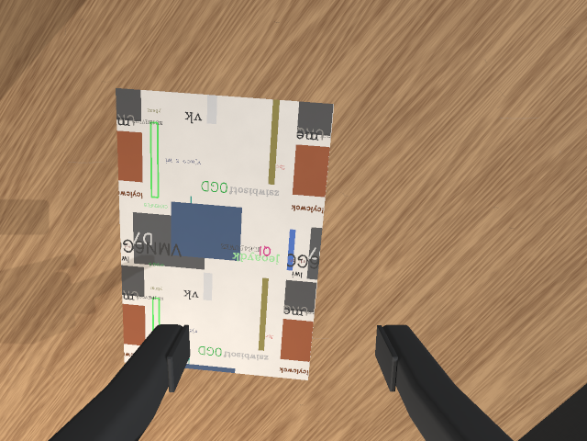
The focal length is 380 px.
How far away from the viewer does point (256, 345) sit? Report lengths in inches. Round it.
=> approximately 16 in
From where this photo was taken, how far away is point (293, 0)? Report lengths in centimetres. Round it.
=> approximately 34 cm
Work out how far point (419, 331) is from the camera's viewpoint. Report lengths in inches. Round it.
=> approximately 16 in
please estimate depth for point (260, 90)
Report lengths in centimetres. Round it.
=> approximately 35 cm
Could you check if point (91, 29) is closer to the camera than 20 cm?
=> no
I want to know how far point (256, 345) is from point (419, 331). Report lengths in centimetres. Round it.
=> approximately 18 cm
